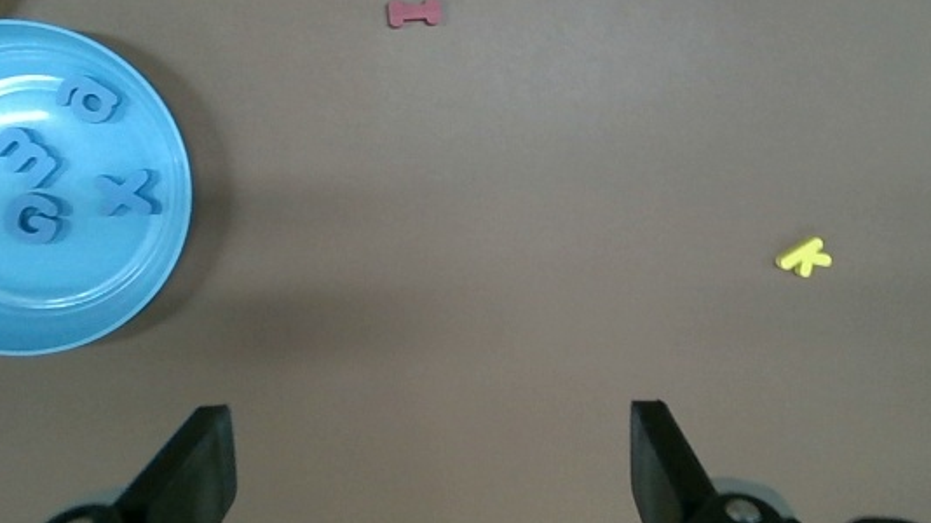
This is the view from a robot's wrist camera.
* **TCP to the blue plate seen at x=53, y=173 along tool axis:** 0.25 m
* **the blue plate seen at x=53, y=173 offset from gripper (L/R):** Left: 0.25 m
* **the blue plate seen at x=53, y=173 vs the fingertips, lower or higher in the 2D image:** Higher
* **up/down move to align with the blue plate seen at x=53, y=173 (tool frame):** Up: 0.03 m
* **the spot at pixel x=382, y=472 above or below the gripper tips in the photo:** Below
